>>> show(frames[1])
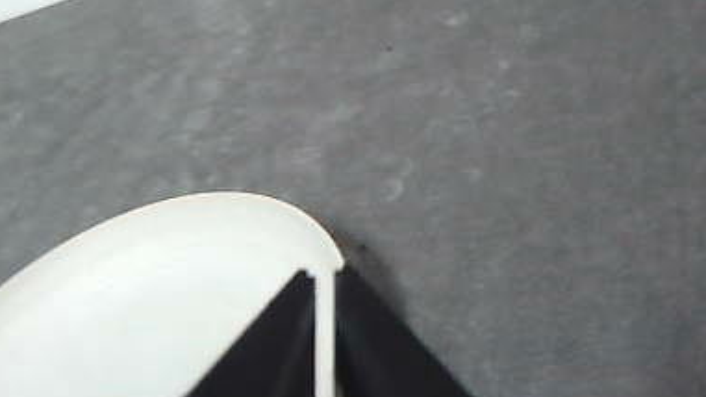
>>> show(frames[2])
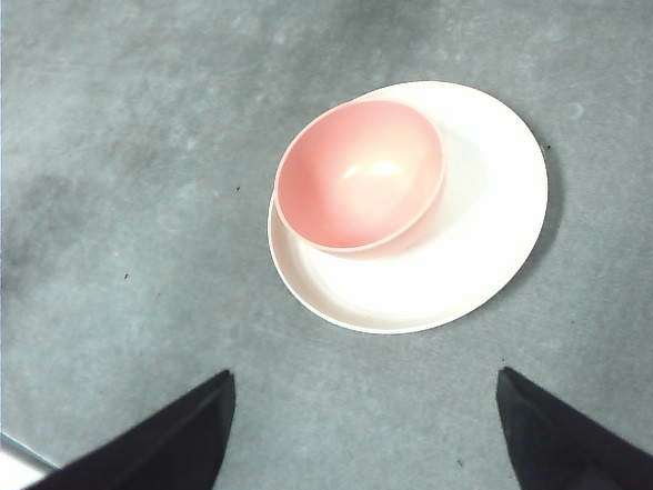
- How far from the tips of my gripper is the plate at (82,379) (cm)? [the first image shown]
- 24.1 centimeters
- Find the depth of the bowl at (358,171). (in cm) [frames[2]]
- 39.7 centimeters
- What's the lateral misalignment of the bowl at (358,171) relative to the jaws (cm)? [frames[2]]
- left 0.5 centimeters
